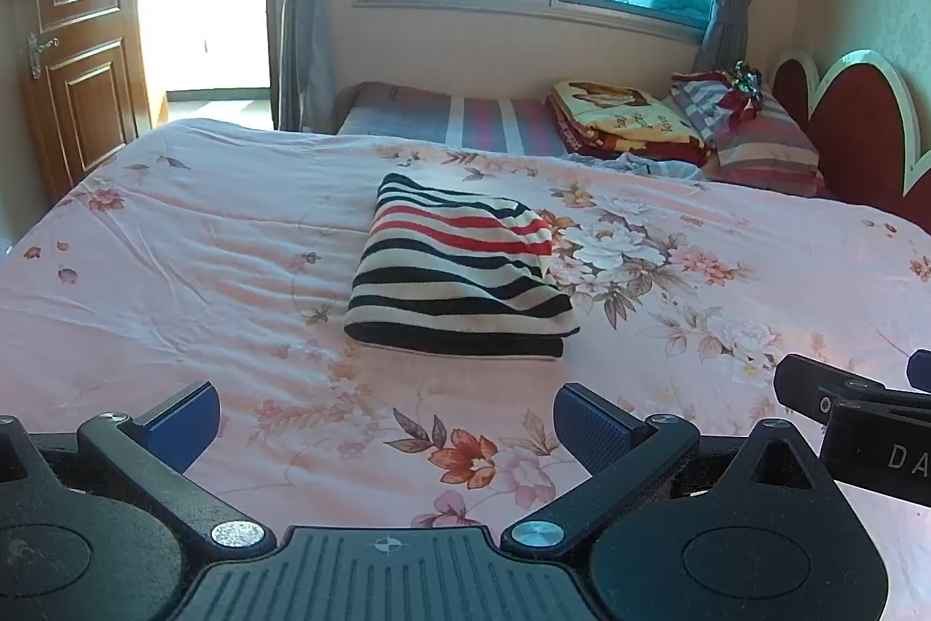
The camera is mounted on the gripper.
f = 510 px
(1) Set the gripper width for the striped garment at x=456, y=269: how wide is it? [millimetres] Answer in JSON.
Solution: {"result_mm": 216}
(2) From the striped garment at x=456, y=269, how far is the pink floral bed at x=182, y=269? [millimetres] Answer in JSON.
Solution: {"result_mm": 300}
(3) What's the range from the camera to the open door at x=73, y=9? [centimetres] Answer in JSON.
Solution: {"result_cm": 162.8}
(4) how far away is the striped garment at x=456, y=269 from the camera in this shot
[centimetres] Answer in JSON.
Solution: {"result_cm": 51.3}
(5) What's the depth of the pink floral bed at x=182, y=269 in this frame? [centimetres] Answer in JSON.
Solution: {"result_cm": 53.9}
